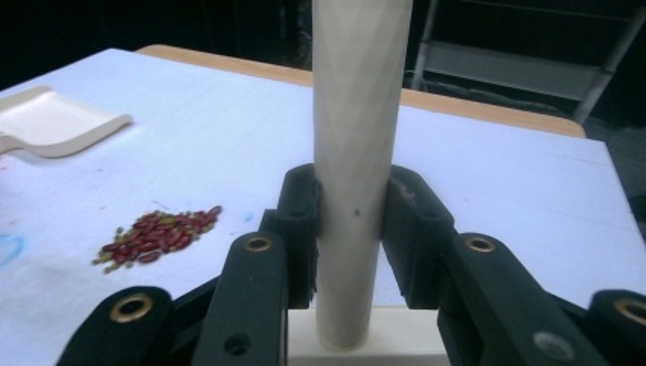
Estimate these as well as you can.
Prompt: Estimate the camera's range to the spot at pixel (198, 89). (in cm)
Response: I'd say 49.6 centimeters.

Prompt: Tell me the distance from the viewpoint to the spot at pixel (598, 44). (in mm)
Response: About 1348 millimeters.

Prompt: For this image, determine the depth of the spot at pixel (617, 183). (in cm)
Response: Estimated at 34.7 centimeters.

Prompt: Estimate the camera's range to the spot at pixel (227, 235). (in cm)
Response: Looks like 28.4 centimeters.

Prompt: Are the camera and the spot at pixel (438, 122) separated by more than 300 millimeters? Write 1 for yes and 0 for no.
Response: 1

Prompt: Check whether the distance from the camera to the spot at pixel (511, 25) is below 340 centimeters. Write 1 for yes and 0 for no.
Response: 1

